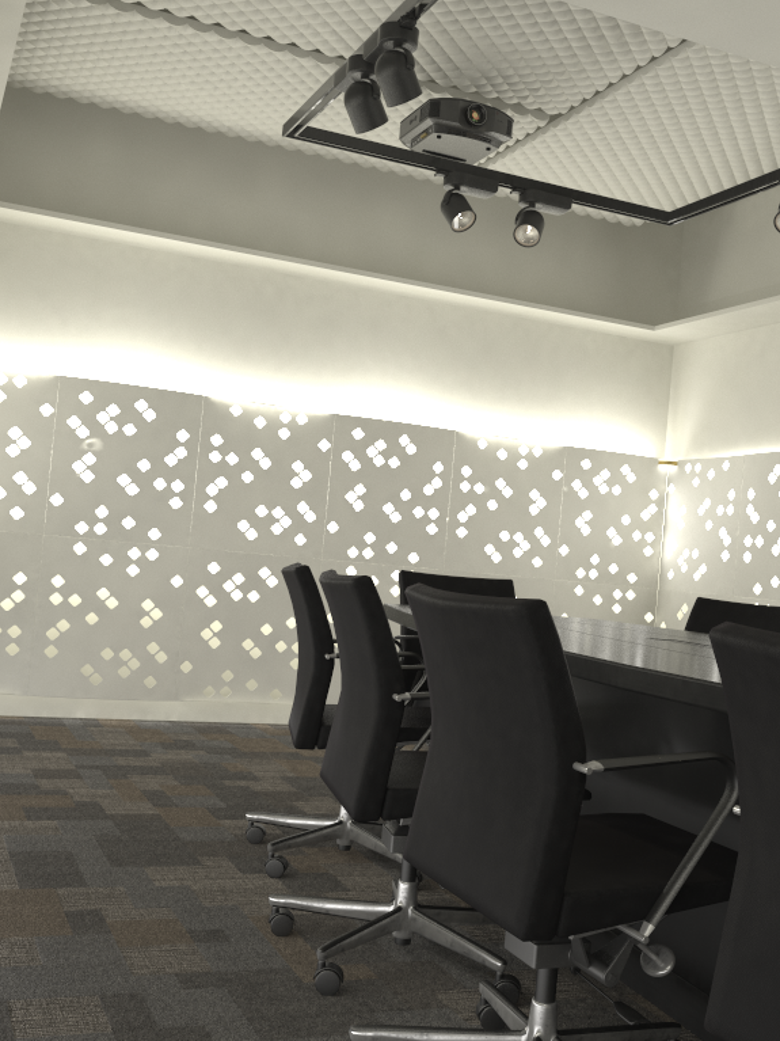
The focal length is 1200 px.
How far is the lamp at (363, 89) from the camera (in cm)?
313.7
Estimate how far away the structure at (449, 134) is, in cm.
429.9
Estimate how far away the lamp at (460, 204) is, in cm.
395.8
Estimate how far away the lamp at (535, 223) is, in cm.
407.9
